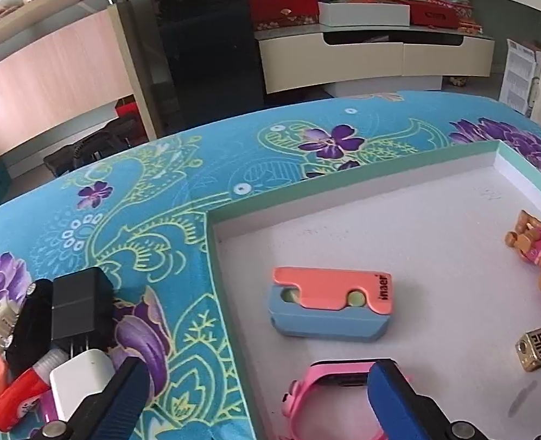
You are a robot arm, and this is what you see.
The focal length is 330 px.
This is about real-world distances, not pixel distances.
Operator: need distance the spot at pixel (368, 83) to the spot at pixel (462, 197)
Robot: The spot at pixel (368, 83) and the spot at pixel (462, 197) sit about 1.33 meters from each other.
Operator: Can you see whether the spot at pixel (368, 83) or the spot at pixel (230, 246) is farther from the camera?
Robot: Of the spot at pixel (368, 83) and the spot at pixel (230, 246), the one farther from the camera is the spot at pixel (368, 83).
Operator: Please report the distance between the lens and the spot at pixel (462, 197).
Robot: The camera sees the spot at pixel (462, 197) at a depth of 0.25 meters.
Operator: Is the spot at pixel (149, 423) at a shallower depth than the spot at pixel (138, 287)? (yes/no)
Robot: yes
